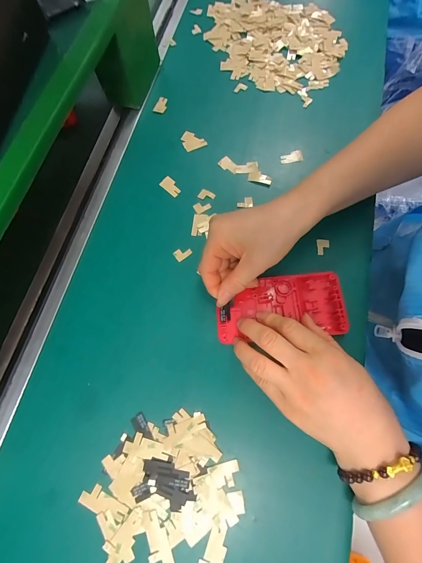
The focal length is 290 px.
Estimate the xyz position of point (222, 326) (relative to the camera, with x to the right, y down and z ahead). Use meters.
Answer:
(0.011, 0.043, 0.280)

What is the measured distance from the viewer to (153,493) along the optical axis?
23.9cm

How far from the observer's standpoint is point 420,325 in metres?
0.19

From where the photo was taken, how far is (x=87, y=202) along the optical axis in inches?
13.60

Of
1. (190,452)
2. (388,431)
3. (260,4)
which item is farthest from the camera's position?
(260,4)

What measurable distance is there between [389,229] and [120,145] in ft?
1.18

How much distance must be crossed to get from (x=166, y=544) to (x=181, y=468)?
5.4 cm

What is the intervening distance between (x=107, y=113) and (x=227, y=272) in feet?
0.96

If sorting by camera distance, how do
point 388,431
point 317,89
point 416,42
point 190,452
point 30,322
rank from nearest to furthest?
point 388,431, point 190,452, point 30,322, point 317,89, point 416,42

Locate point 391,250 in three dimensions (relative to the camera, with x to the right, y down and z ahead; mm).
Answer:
(216, -37, 345)

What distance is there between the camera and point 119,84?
13.85 inches

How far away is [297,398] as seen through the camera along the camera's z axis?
223 mm

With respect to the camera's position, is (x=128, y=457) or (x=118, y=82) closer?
(x=128, y=457)

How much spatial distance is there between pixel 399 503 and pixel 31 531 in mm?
430

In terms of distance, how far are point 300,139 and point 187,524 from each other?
1.545 ft

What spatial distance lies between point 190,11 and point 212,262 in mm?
441

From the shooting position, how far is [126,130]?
1.215 feet

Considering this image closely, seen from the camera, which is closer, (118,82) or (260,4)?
(118,82)

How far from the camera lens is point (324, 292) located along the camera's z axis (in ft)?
0.96

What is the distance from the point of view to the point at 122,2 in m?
0.31

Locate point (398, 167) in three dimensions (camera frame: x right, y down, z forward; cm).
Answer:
(17.7, -10.7, 27.2)

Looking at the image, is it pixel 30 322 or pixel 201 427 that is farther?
pixel 30 322

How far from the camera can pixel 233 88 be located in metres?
0.39
